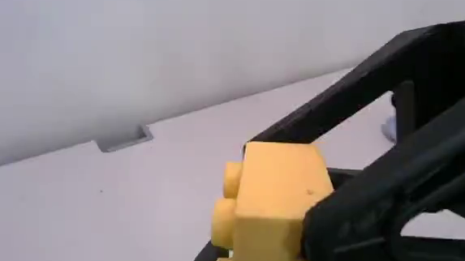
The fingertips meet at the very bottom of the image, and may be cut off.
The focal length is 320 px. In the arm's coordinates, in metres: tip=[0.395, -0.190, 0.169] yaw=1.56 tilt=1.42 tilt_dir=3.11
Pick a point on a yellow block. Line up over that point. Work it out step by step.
Yellow block: at (280, 204)
Where the gripper would land: (268, 248)
Gap right in the picture ≈ -0.004 m
Gap up in the picture ≈ -0.018 m (measured in the arm's xy plane; from this camera angle, the point appears above the landing spot)
Picture right, in the arm's axes = (cos(yaw), sin(yaw)) = (cos(1.56), sin(1.56)) = (0.011, 1.000)
Picture up, in the arm's axes = (-sin(yaw), cos(yaw)) = (-1.000, 0.011)
Move = gap right × picture right + gap up × picture up = -0.004 × (0.011, 1.000) + (-0.018) × (-1.000, 0.011) = (0.018, -0.004) m
New position = tip + move = (0.395, -0.190) + (0.018, -0.004) = (0.413, -0.194) m
Length of the move = √(0.018² + (-0.004)²) = 0.018 m
Lined up to begin with (within 0.02 m)? 0.018 < 0.02, so yes
